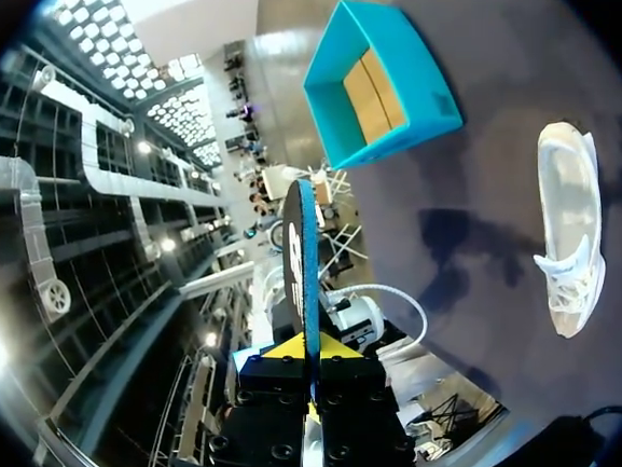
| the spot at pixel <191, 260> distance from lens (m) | 7.60 |
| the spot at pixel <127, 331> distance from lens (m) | 4.03 |
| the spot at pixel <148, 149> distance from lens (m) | 5.86 |
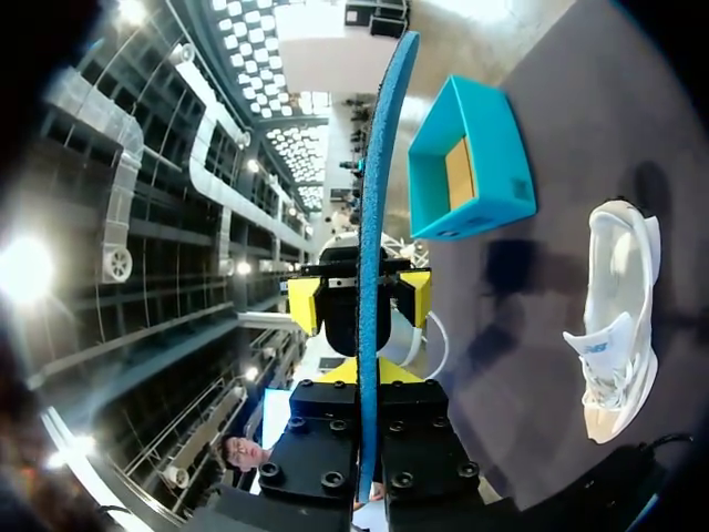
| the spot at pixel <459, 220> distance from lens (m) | 0.44 |
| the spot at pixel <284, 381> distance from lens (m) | 7.36 |
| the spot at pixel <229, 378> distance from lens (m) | 5.81 |
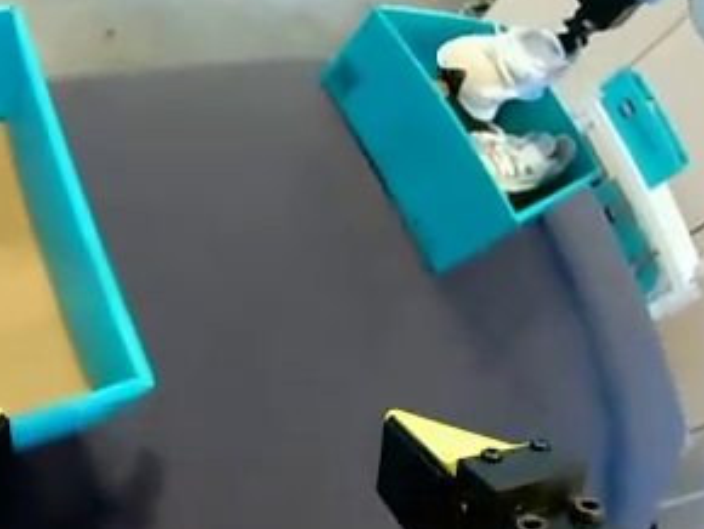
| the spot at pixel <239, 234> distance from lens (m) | 0.49 |
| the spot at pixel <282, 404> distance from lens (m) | 0.45 |
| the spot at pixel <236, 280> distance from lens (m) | 0.47 |
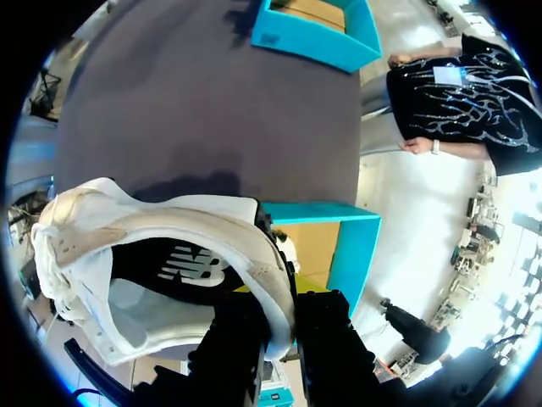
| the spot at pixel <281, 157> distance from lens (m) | 0.40 |
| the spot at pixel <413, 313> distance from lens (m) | 3.15 |
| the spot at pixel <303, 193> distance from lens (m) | 0.44 |
